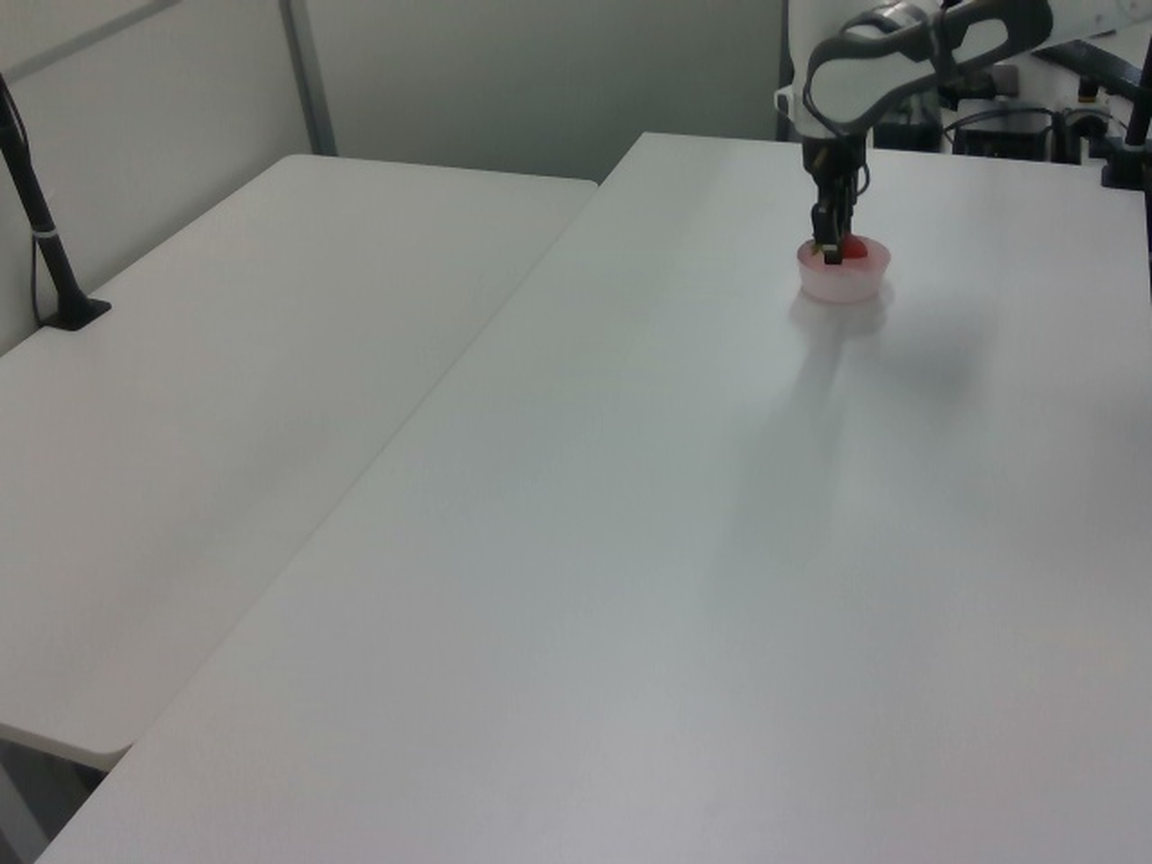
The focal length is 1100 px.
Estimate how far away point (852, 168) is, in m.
1.302
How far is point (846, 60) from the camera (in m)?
1.100
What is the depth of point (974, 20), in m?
1.010
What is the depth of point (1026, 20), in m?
0.986
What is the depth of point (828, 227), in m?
1.324
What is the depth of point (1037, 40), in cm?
99.7
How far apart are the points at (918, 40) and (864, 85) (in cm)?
6.8
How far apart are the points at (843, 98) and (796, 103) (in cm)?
16.3
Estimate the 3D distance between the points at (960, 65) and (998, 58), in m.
0.035
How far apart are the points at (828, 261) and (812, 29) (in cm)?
30.0
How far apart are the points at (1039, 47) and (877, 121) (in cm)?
17.2
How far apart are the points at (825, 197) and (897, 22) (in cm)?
23.9
